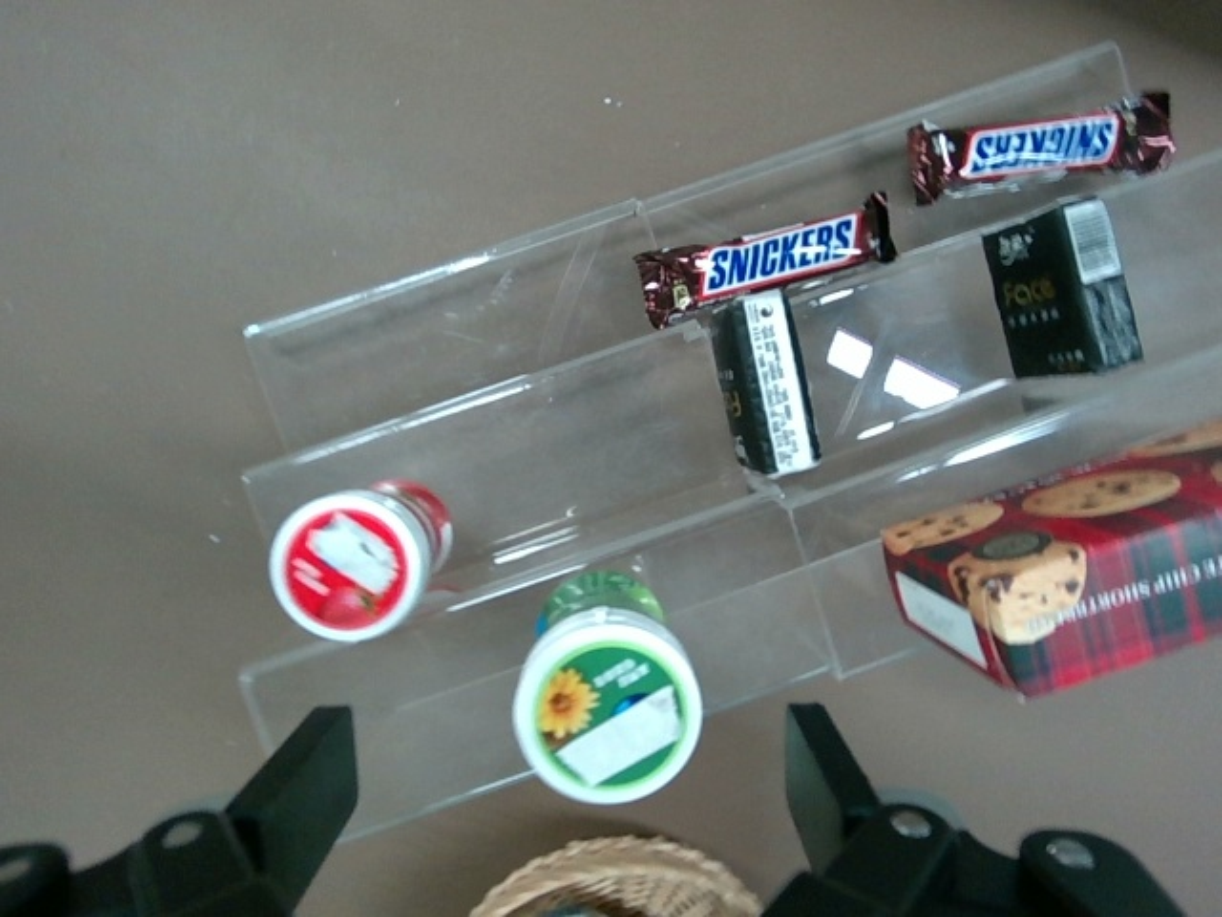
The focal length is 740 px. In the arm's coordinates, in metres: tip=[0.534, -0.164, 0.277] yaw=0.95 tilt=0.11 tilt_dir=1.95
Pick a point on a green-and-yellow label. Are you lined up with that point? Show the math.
Green-and-yellow label: pixel (606, 698)
Where the gripper would land: (575, 637)
Gap right in the picture ~ 0.009 m
Gap up in the picture ~ -0.017 m
Picture right, in the arm's axes = (cos(yaw), sin(yaw)) = (cos(0.95), sin(0.95)) = (0.582, 0.813)
Picture up, in the arm's axes = (-sin(yaw), cos(yaw)) = (-0.813, 0.582)
Move = gap right * picture right + gap up * picture up = 0.009 * (0.582, 0.813) + (-0.017) * (-0.813, 0.582) = (0.019, -0.003) m
New position = tip + move = (0.534, -0.164) + (0.019, -0.003) = (0.553, -0.167) m
Distance to move = sqrt(0.019**2 + (-0.003)**2) = 0.019 m
Lined up (within 0.02 m)? 0.019 < 0.02, so yes
